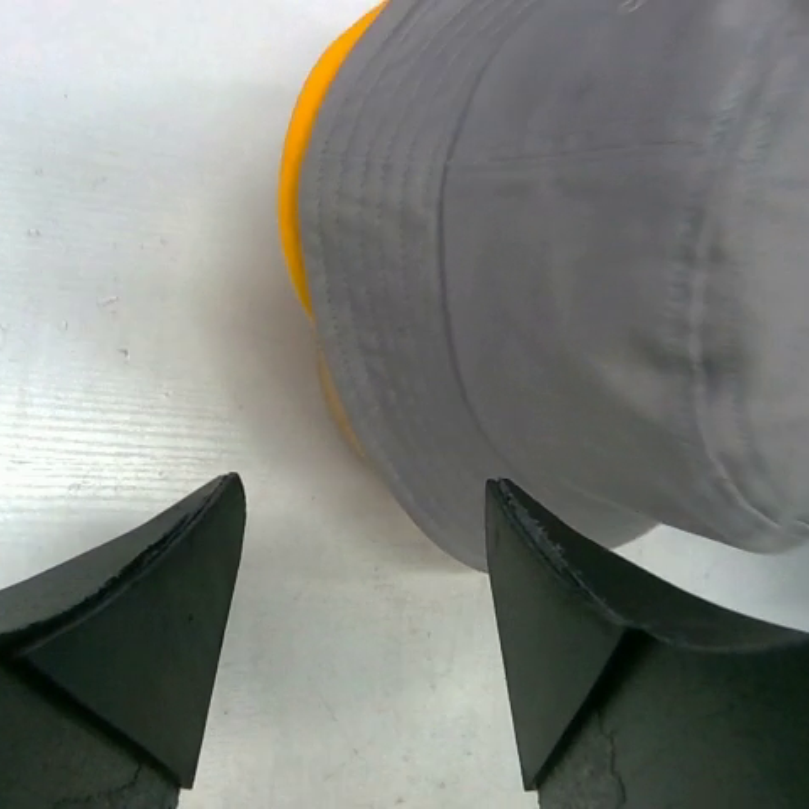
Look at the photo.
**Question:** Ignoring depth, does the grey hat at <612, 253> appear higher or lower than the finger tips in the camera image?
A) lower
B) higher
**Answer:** B

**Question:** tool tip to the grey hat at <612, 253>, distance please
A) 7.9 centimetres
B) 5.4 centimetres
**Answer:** A

